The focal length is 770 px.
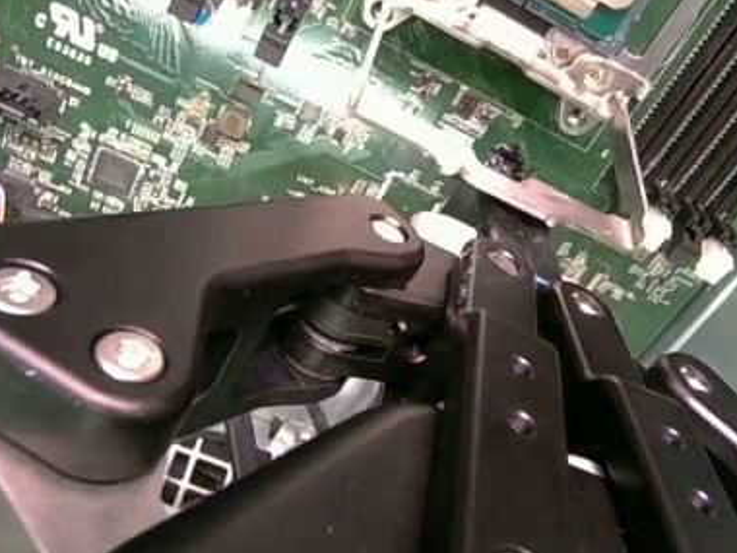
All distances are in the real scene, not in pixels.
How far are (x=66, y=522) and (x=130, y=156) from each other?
15.8 cm

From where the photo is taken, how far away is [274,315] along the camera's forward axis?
10.4 centimetres

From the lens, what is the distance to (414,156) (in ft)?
0.669

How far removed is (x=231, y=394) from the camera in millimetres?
104

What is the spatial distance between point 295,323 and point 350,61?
3.94 inches

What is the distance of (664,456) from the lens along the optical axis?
88 mm

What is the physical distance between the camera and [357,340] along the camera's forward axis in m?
0.113

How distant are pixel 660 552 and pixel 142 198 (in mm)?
176

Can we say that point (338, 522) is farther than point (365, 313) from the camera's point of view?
No

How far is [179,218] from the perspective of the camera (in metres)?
0.094

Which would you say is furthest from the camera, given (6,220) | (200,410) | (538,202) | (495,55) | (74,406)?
(6,220)

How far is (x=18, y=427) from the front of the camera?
7.0cm

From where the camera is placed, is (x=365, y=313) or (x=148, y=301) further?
(x=365, y=313)

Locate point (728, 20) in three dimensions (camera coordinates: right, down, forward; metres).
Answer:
(0.086, -0.062, 0.175)

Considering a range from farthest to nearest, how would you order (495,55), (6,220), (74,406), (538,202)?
1. (6,220)
2. (495,55)
3. (538,202)
4. (74,406)

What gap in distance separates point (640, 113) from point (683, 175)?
0.067ft

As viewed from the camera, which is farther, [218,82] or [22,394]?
[218,82]

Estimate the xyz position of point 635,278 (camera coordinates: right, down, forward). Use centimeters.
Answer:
(7.8, 0.1, 21.9)

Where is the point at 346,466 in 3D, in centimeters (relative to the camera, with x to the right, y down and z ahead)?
(-0.2, 1.9, 7.6)

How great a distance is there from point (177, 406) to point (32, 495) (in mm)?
14

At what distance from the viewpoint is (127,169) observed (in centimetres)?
21.4

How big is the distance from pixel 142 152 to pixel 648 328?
155 millimetres

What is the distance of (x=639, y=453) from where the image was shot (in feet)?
0.290
